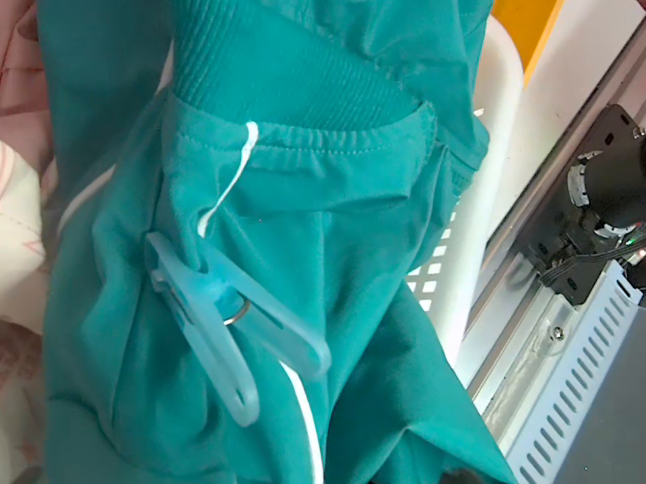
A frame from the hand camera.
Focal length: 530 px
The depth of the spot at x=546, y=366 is 44.3 cm.
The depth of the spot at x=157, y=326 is 13.7 cm.
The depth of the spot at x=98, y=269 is 13.4 cm.
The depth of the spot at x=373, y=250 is 21.9 cm.
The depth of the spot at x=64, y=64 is 16.9 cm.
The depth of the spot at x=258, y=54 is 12.9 cm.
